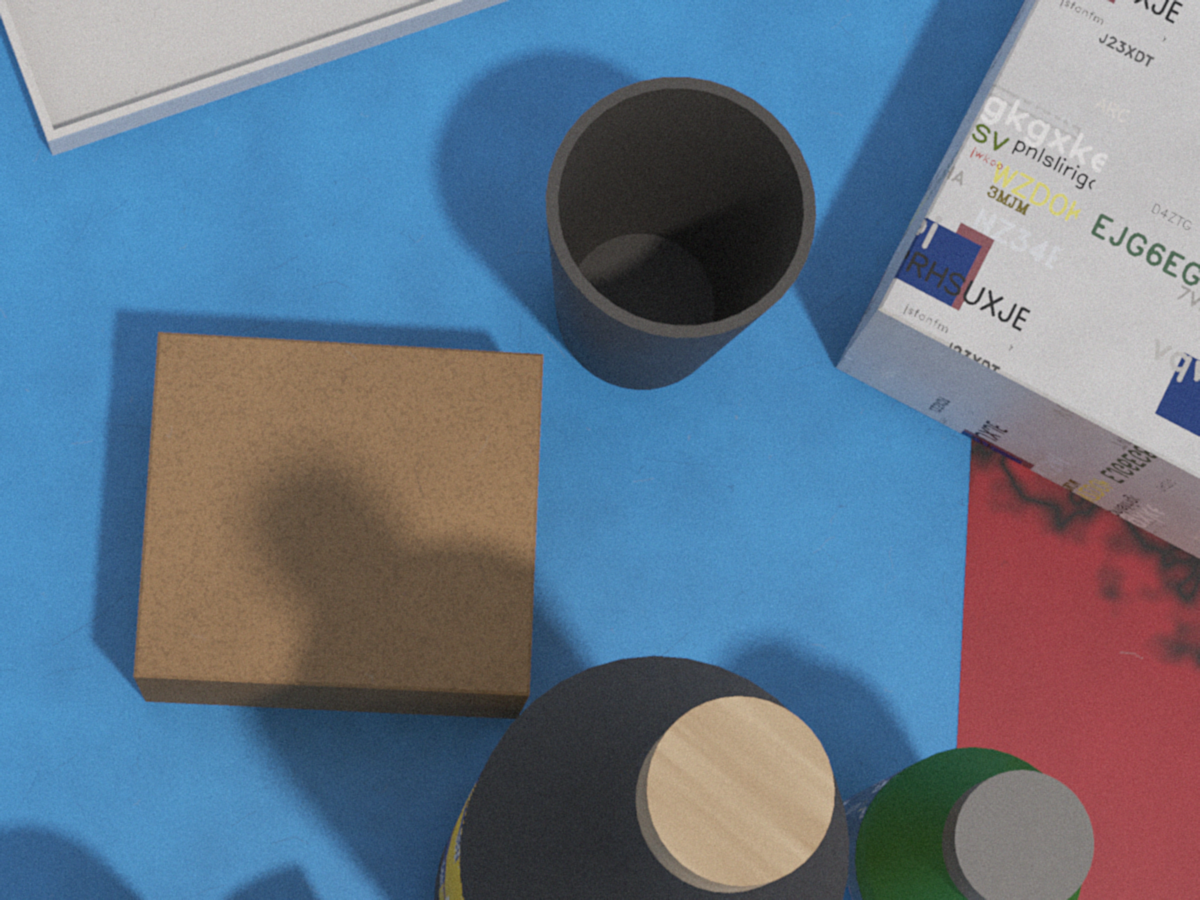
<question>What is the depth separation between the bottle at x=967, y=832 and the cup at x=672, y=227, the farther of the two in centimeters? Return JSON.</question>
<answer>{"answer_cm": 17.0}</answer>
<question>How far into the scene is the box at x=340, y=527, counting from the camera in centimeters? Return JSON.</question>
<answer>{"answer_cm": 71.0}</answer>
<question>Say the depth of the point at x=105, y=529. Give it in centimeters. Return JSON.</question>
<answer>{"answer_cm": 75.4}</answer>
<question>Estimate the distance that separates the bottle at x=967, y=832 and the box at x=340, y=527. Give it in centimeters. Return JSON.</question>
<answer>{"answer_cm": 18.8}</answer>
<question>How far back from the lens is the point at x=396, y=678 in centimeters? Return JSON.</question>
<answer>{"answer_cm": 70.3}</answer>
